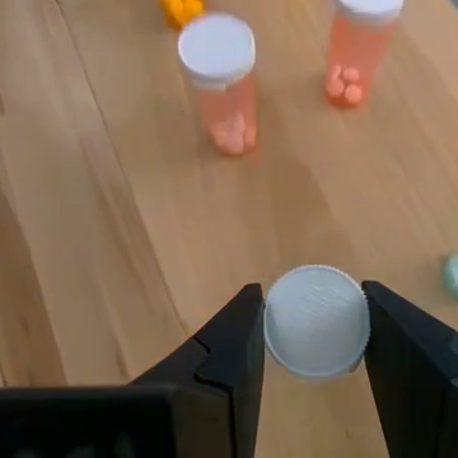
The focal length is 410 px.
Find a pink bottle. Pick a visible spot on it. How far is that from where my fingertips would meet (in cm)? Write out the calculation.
Where the fingertips would meet: at (315, 299), depth ≈ 10.9 cm
Pink bottle: at (218, 43), depth ≈ 14.1 cm
Forward = object depth - fingertip depth = 14.1 - 10.9 = 3.2 cm
Right of the fingertips ≈ -3.0 cm
Down from the fingertips ≈ -8.2 cm
Total distance = sqrt(forward^2 + right^2 + down^2) = sqrt(3.2^2 + (-3.0)^2 + (-8.2)^2) = 9.3 cm
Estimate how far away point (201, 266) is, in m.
0.179
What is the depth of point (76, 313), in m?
0.316
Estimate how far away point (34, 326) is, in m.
0.313
